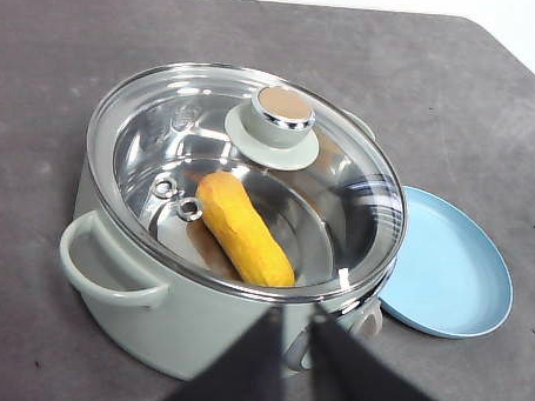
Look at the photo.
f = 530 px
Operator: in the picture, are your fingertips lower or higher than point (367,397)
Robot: The fingertips are higher in the picture.
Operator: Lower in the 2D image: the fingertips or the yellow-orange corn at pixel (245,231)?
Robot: The fingertips are lower in the 2D image.
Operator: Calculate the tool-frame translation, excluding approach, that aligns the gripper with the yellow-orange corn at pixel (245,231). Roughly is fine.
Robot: It's 2 inches to the left and 4 inches down in the gripper's frame.
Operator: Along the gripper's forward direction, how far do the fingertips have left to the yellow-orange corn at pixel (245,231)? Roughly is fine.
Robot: Estimated 11 inches.
